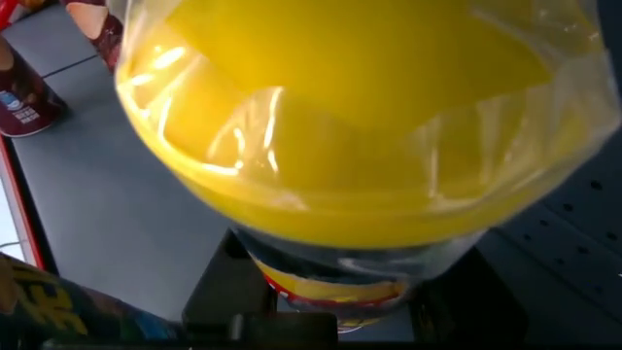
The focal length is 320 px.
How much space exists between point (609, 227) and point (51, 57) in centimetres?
63.2

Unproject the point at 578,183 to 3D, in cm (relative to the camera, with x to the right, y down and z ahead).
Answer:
(16.5, 0.6, 18.9)

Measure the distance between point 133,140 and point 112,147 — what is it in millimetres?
22

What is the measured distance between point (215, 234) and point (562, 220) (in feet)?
0.850

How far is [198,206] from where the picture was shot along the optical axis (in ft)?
0.957

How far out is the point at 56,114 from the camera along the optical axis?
0.356 meters

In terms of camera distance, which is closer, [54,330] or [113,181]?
[54,330]

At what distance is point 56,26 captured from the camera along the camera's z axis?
1.649ft

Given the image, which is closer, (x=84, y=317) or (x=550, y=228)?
(x=84, y=317)

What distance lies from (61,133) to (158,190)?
0.495 feet

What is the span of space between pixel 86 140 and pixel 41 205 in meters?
0.083

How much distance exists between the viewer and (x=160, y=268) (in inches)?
10.13

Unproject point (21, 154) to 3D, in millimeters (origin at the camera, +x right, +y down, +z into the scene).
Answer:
(-298, -21, 336)

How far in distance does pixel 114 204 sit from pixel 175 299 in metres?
0.117

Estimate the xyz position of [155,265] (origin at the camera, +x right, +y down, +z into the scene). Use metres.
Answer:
(-0.121, 0.075, 0.259)

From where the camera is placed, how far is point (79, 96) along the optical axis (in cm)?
39.0

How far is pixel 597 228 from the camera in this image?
197mm

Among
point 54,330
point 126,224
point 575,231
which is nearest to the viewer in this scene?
point 54,330

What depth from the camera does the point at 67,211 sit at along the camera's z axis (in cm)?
29.1

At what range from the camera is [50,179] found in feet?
1.030

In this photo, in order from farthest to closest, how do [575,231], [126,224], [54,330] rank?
[126,224], [575,231], [54,330]

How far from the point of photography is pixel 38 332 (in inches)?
3.97
